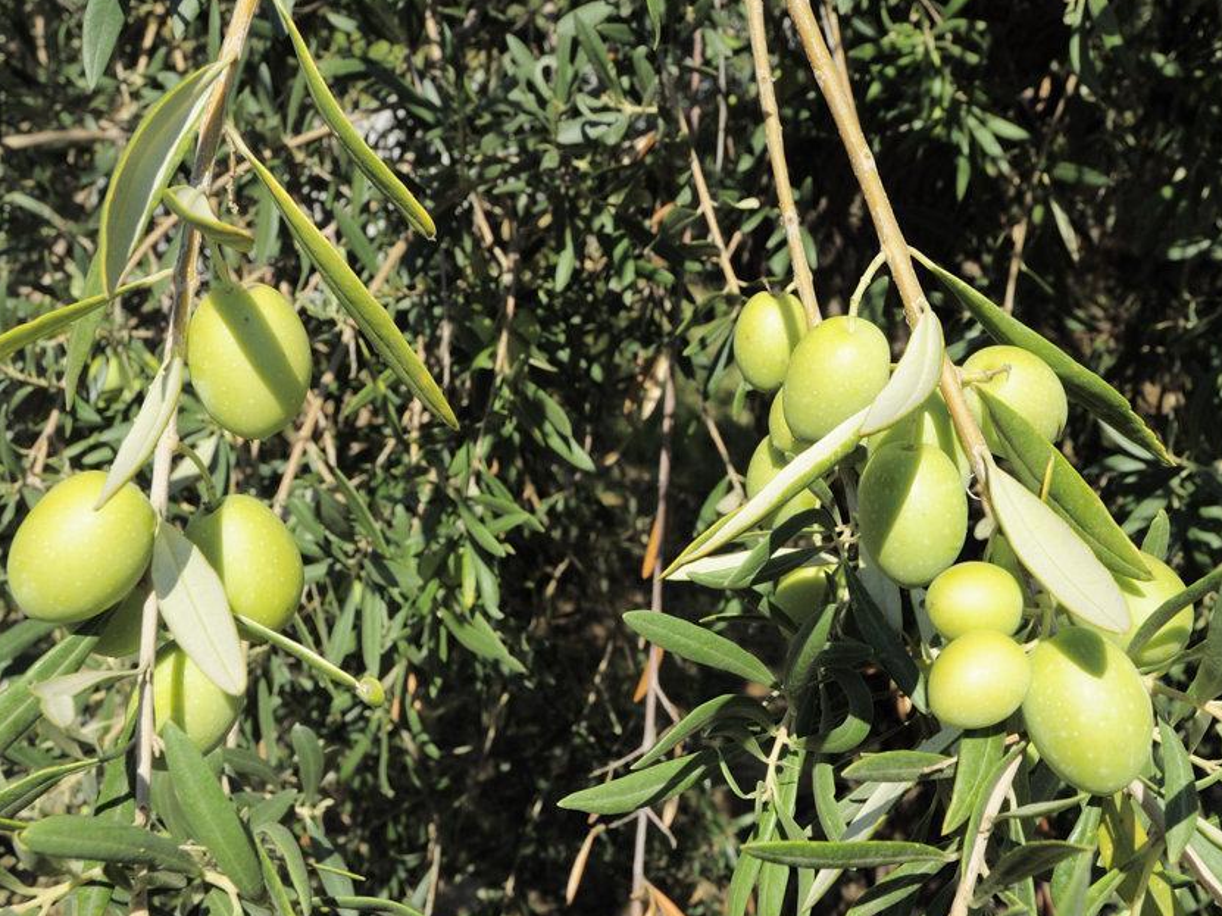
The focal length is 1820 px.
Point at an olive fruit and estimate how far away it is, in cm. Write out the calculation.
Position in the image: (1088, 710)
Edges: (1062, 631), (1113, 791)
Apparent size = sqrt((1113 - 1062)^2 + (791 - 631)^2) = 168 px
Real size ≈ 2.5 cm
Depth = focal length * real size / apparent size = 1820 * 2.5 / 168 = 27.1 cm
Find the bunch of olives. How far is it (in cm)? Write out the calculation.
Position in the image: (937, 537)
Edges: (756, 296), (1140, 772)
Apparent size = sqrt((1140 - 756)^2 + (772 - 296)^2) = 612 px
Real size ≈ 9.4 cm
Depth = focal length * real size / apparent size = 1820 * 9.4 / 612 = 28.0 cm
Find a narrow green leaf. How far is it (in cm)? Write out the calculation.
Position in the image: (352, 291)
Edges: (230, 133), (458, 428)
Apparent size = sqrt((458 - 230)^2 + (428 - 133)^2) = 373 px
Real size ≈ 5.4 cm
Depth = focal length * real size / apparent size = 1820 * 5.4 / 373 = 26.3 cm
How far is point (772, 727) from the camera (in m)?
0.34
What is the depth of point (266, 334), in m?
0.29
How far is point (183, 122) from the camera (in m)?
0.27
